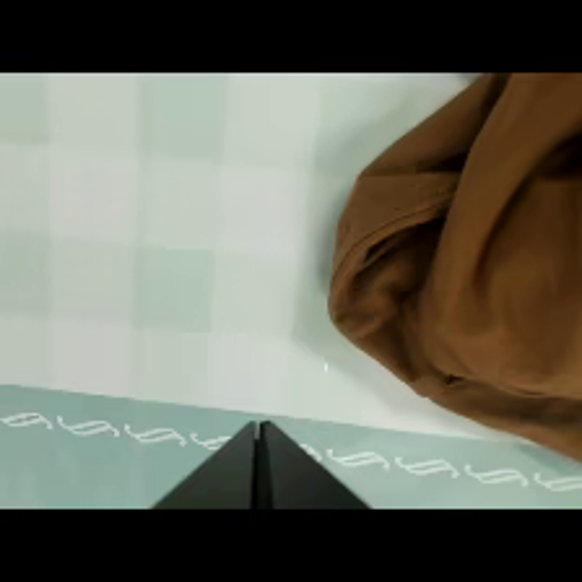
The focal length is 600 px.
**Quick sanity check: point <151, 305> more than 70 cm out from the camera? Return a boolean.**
False

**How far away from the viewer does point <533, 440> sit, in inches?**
About 11.7 in.

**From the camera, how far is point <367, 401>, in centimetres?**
About 31.0 cm.

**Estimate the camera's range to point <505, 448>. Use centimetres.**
About 31.4 cm.

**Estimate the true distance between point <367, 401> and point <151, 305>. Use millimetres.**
About 122 mm.

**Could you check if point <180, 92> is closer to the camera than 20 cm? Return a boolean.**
False

